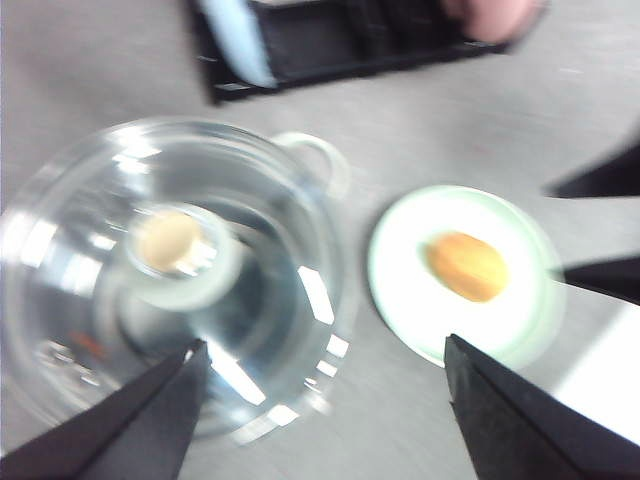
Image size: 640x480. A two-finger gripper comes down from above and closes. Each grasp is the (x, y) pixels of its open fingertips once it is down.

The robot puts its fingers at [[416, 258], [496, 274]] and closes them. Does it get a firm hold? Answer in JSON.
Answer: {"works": false, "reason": "finger_hits_object"}

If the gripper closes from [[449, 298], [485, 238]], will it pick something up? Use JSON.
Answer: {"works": true}

